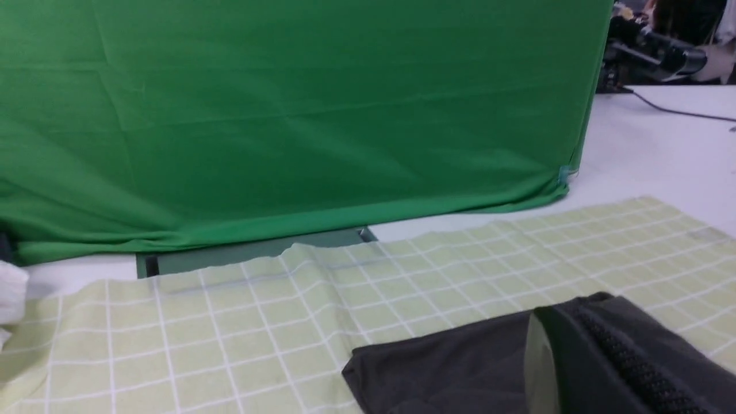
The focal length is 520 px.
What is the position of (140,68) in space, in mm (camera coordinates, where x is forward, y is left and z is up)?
(558, 246, 156)

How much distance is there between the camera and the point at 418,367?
19.47 inches

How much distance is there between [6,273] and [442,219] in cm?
54.9

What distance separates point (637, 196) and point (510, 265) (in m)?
0.414

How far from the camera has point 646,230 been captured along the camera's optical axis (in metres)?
0.836

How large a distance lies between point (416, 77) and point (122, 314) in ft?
1.485

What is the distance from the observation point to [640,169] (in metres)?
1.092

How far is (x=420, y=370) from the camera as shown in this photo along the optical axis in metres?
0.492

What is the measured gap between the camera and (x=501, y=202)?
0.851 meters

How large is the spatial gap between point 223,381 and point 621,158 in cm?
100.6

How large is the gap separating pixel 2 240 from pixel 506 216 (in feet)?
2.194

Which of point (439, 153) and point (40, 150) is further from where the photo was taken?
point (439, 153)

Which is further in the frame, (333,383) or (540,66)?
(540,66)

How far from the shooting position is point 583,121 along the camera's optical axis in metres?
0.878

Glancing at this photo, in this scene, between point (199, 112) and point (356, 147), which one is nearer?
point (199, 112)

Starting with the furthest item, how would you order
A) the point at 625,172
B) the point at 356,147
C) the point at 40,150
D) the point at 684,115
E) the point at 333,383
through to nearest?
the point at 684,115 > the point at 625,172 > the point at 356,147 > the point at 40,150 > the point at 333,383

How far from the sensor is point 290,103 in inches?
25.05

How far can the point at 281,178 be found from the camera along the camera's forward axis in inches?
26.57

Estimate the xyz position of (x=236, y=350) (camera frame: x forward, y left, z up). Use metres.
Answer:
(0.500, 0.128, -0.132)

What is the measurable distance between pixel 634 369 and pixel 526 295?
56.8cm

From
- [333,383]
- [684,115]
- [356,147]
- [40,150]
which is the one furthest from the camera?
[684,115]

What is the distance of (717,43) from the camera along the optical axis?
6.411 feet

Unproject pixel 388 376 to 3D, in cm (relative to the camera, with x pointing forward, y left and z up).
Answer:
(47.8, -1.7, -15.0)
